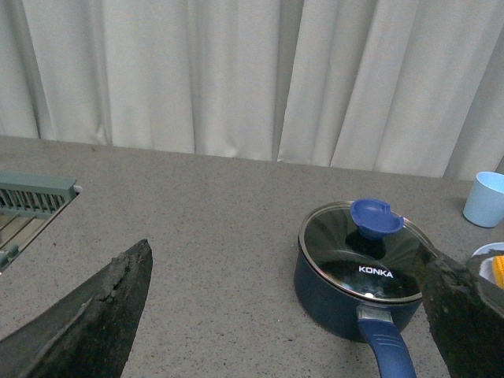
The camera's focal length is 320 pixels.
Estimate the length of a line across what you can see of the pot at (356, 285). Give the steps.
Real size ≈ 16.5 cm
Edges: (353, 340), (369, 199)
Apparent size = sqrt((369 - 353)^2 + (340 - 199)^2) = 142 px
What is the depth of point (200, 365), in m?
0.332
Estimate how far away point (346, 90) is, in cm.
64.2
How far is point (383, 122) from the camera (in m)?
0.656
